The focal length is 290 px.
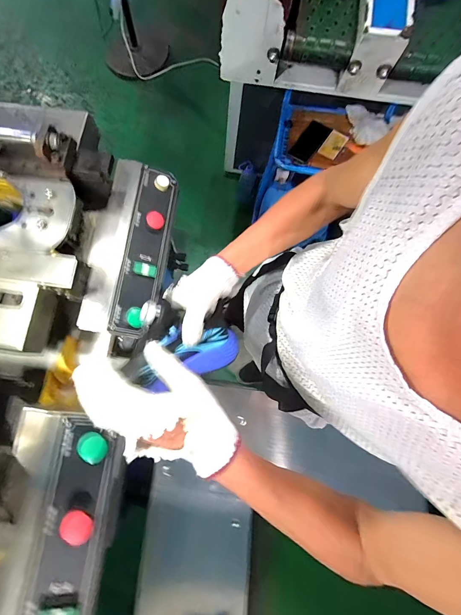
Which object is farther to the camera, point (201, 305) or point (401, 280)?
point (201, 305)

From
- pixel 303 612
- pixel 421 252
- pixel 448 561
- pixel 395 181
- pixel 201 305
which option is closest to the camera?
pixel 421 252

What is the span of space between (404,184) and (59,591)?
67.8 cm

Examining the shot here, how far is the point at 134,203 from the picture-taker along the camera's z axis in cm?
67.9

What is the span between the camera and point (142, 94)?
5.993 ft

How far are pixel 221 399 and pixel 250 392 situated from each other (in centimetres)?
7.6

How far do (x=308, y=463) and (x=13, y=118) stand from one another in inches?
41.44

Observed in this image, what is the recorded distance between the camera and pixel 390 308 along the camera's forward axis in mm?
249

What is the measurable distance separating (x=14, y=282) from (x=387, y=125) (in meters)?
1.157

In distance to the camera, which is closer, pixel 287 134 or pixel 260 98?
pixel 287 134

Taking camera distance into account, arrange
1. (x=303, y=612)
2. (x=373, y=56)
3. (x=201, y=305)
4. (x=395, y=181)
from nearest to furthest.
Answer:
(x=395, y=181)
(x=201, y=305)
(x=373, y=56)
(x=303, y=612)

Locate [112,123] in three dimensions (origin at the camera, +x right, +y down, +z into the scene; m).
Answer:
(-0.742, -1.155, 1.679)

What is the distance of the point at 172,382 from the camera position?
0.319m

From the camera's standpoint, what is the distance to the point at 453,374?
0.219 metres

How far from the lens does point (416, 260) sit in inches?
9.16

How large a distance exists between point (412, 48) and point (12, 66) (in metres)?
2.451

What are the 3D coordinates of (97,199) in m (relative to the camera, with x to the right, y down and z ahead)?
(-0.317, -0.257, 0.644)

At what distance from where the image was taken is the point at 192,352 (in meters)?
0.433

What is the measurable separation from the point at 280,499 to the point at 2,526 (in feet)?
1.367

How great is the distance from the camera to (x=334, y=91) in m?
0.760

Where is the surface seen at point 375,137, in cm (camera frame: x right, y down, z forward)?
(47.1, -56.9, 99.1)

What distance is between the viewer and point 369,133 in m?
0.983
